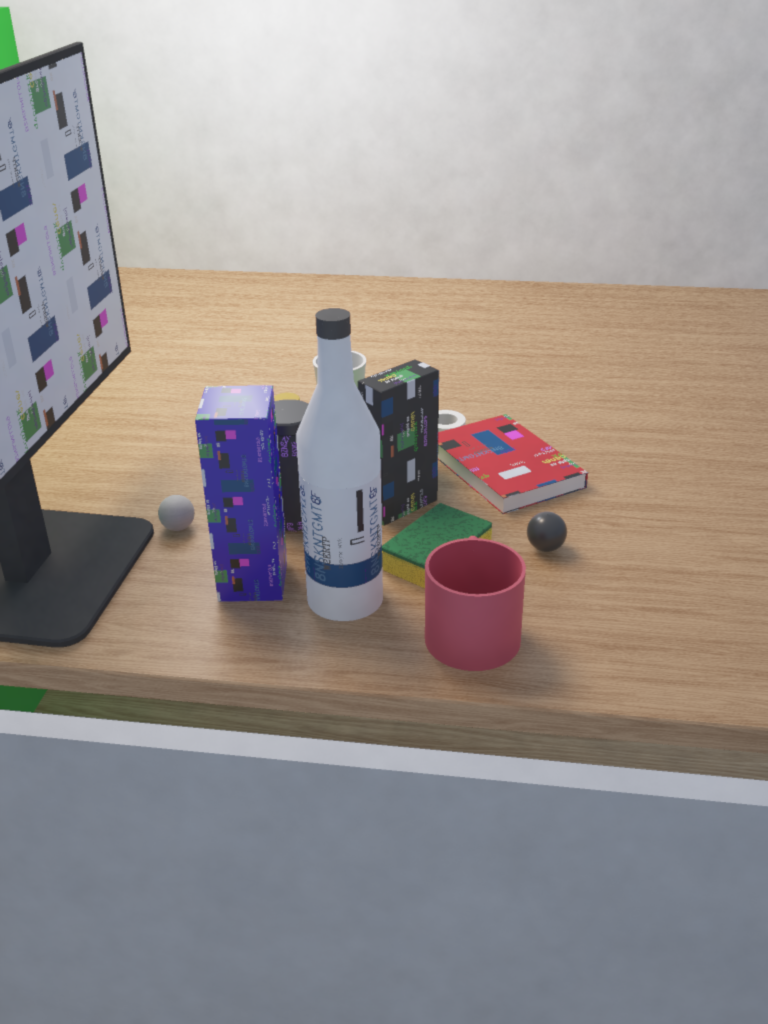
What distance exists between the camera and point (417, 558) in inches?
41.45

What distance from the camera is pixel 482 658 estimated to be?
0.946 metres

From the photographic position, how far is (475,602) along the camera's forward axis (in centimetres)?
91.2

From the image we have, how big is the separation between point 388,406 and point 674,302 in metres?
0.819

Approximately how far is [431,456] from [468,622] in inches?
11.41

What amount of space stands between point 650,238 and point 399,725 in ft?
3.124

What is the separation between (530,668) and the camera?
0.956 metres

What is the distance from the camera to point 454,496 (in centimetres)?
121.2

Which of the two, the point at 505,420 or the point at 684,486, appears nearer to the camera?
the point at 684,486

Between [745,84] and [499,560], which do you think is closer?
[499,560]

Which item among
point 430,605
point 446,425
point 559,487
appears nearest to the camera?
point 430,605

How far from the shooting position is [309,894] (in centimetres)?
71.0

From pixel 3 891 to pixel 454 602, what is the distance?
0.422 metres

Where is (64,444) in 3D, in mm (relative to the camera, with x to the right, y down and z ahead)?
(-408, -86, 1334)

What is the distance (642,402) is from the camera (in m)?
1.408

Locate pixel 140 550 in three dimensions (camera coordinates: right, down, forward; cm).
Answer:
(-26.0, 4.1, 111.5)

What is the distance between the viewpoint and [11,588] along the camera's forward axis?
1056 millimetres
